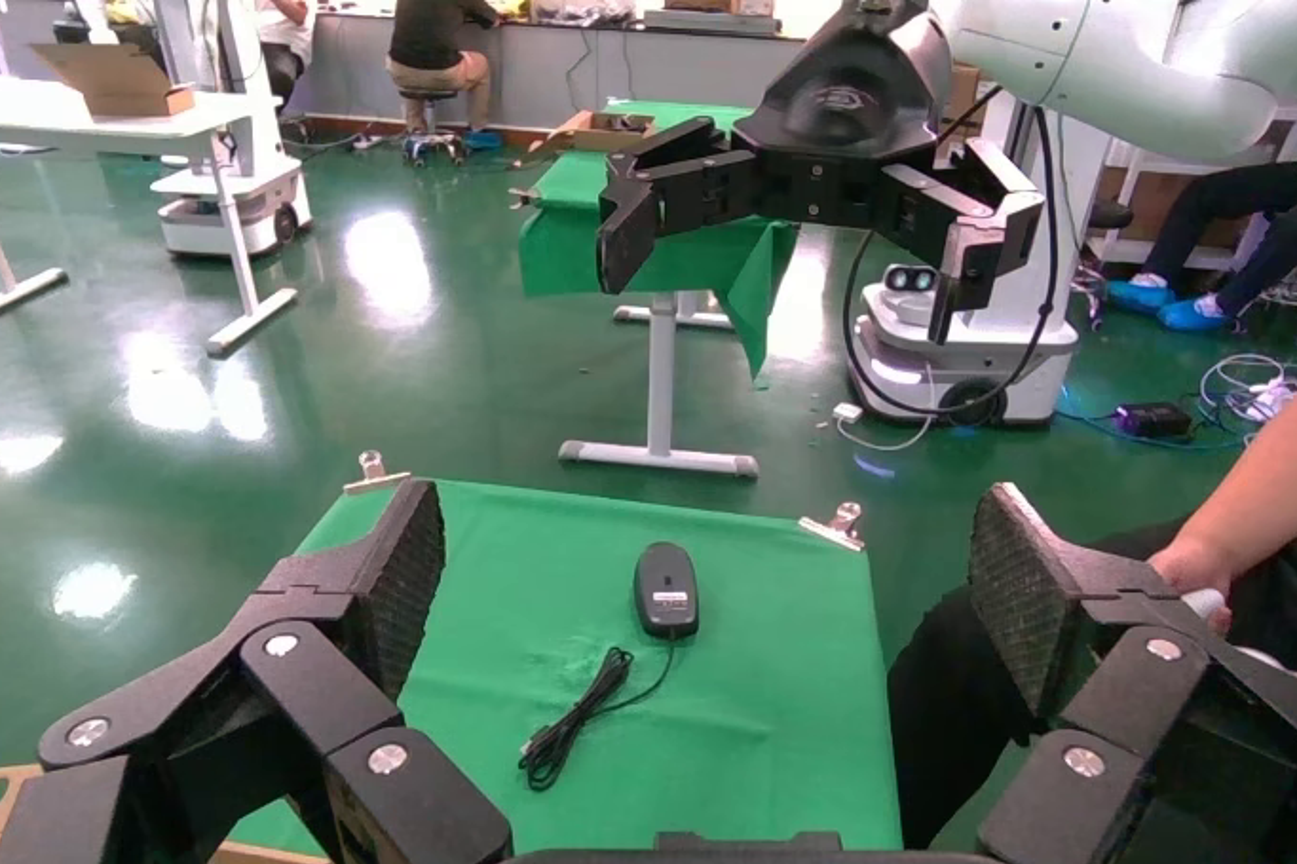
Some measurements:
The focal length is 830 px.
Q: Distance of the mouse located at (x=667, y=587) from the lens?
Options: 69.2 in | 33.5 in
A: 33.5 in
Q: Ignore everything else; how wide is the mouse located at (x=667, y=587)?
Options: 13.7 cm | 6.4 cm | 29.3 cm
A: 6.4 cm
